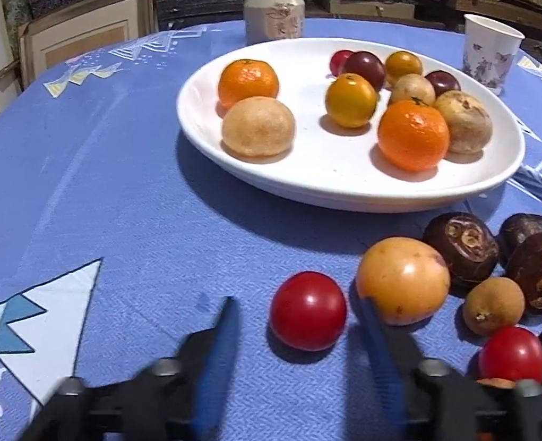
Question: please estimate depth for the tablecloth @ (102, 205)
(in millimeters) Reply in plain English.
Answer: 197 millimeters or so.

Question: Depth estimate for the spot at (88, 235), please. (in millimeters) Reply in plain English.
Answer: It's roughly 180 millimeters from the lens.

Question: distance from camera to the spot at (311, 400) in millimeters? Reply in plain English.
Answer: Estimated at 113 millimeters.

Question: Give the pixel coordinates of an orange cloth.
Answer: I don't see the orange cloth anywhere in the frame.

